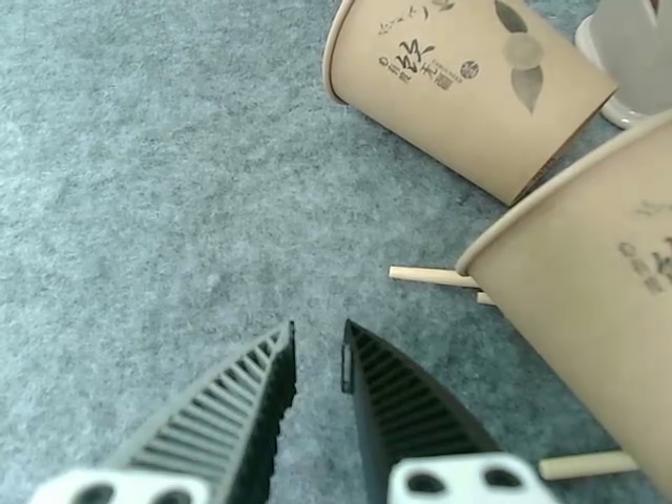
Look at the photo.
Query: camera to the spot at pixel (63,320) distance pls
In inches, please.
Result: 6.3 inches
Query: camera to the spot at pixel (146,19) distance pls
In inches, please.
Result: 7.9 inches
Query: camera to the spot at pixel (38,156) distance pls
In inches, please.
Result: 7.0 inches
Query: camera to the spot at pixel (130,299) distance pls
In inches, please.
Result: 6.3 inches
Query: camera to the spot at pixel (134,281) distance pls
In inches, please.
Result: 6.4 inches
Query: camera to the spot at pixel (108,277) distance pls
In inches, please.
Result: 6.4 inches
